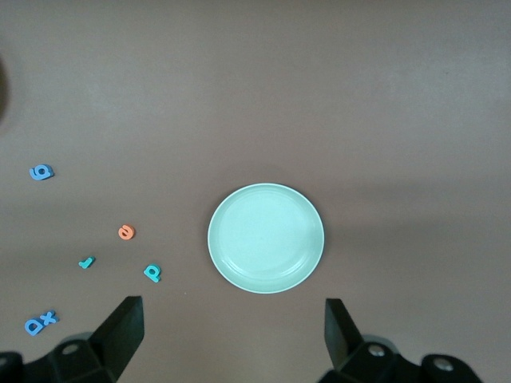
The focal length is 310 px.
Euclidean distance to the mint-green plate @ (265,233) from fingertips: 384 mm.
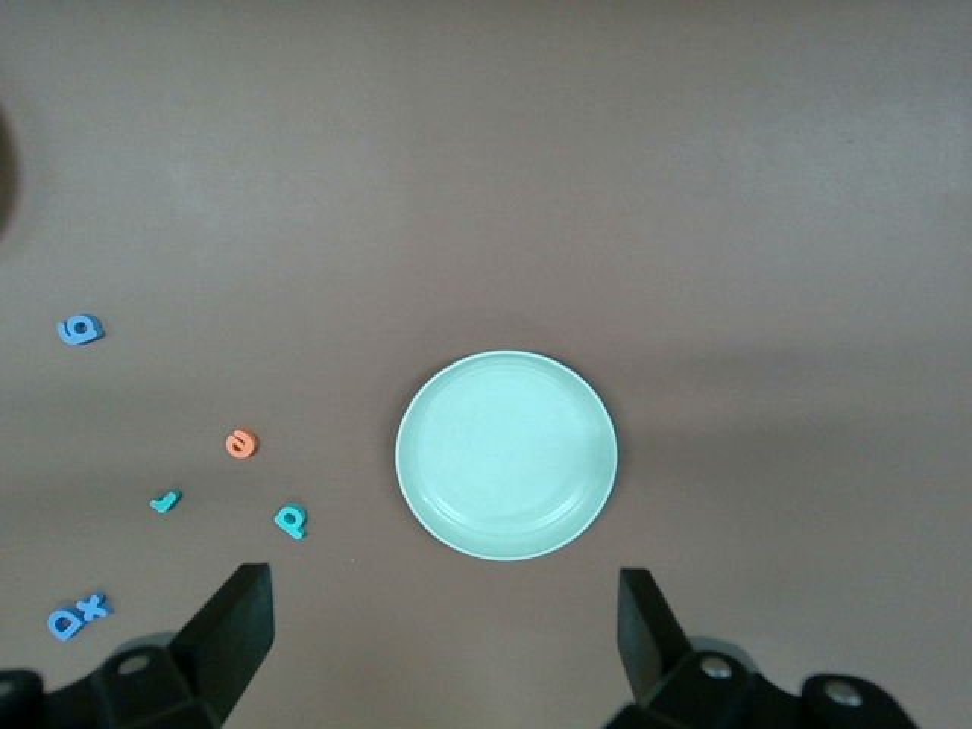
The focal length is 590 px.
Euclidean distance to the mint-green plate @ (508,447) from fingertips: 385 mm.
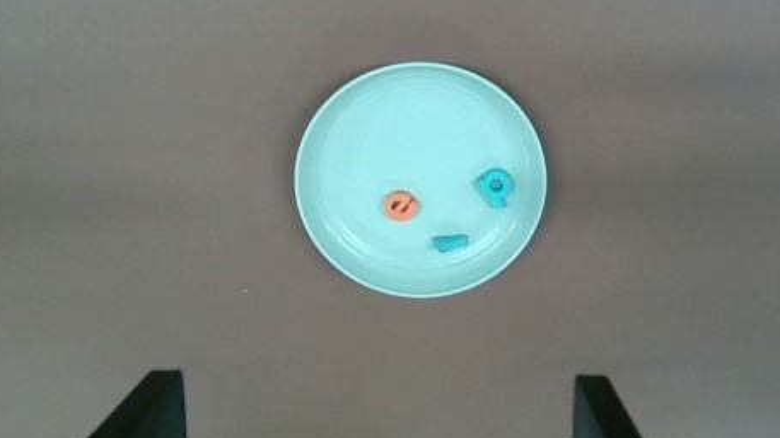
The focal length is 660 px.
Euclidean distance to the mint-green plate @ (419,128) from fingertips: 373 mm.
